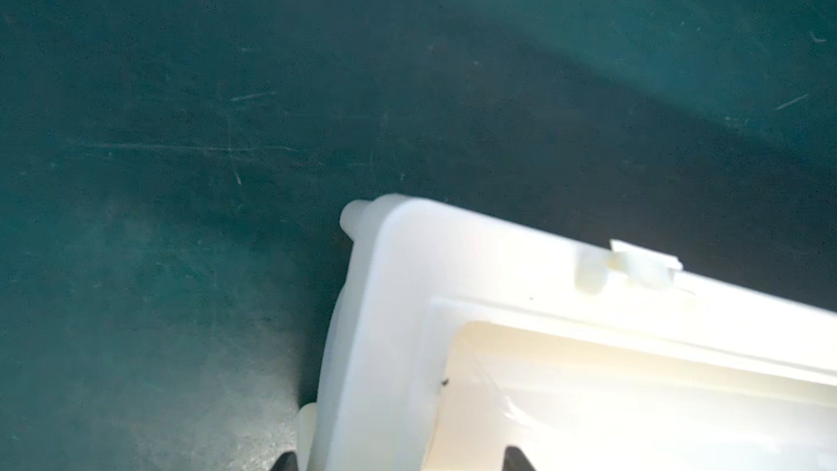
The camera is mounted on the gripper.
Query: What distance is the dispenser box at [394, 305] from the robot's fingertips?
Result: About 0.038 m.
